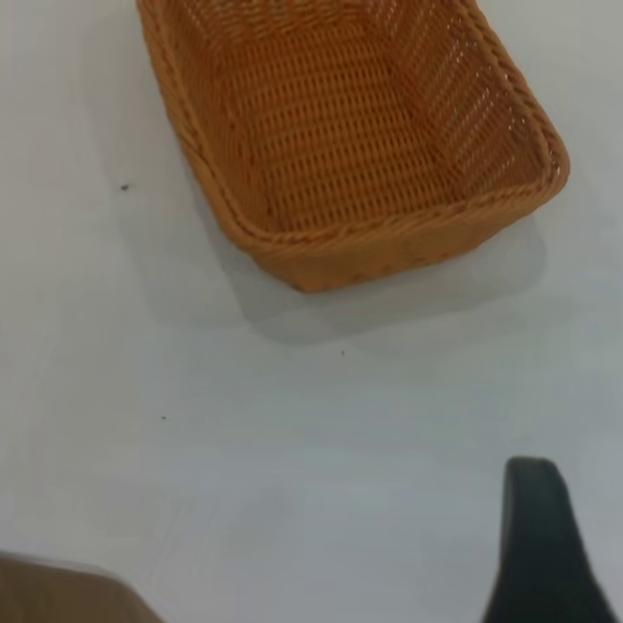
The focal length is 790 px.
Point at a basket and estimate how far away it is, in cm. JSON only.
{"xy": [366, 139], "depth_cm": 54.7}
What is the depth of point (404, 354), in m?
0.469
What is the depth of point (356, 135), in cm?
54.8
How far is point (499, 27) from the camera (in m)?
0.620
